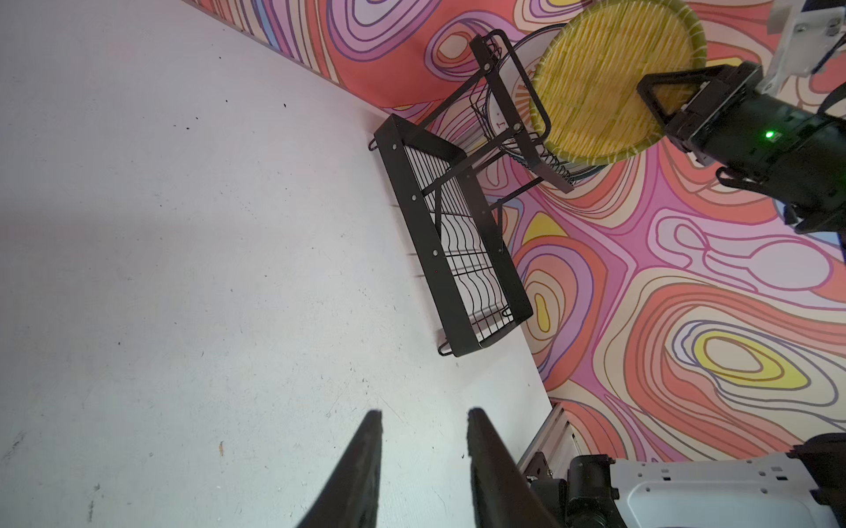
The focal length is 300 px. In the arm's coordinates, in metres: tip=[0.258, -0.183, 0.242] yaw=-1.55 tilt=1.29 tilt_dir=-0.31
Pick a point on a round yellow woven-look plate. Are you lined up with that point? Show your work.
Round yellow woven-look plate: at (627, 39)
Spot straight below the gripper: (194, 475)
Offset right in the image ≈ 0.168 m
Offset up in the image ≈ 0.380 m
Image right, in the arm's axes = (cos(yaw), sin(yaw)) = (cos(-1.55), sin(-1.55)) = (0.021, -1.000)
Image up, in the arm's axes = (-sin(yaw), cos(yaw)) = (1.000, 0.021)
Move = offset right × image right + offset up × image up = 0.168 × (0.021, -1.000) + 0.380 × (1.000, 0.021) = (0.384, -0.160) m
New position = tip + move = (0.258, -0.183) + (0.384, -0.160) = (0.642, -0.343) m
Distance to move = √(0.384² + (-0.160)²) = 0.416 m
Lined up (within 0.02 m)? 0.416 ≥ 0.02, so no
